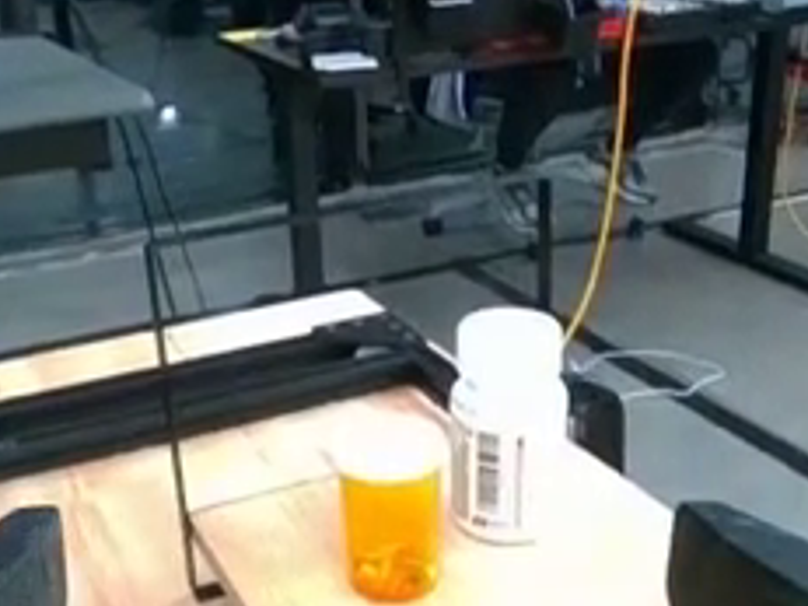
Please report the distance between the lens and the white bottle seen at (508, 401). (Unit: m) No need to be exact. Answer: About 0.48 meters.
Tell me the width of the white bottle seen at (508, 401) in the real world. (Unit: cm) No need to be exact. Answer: Best guess: 5 centimeters.
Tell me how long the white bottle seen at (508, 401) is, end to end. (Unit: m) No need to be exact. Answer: Roughly 0.10 meters.
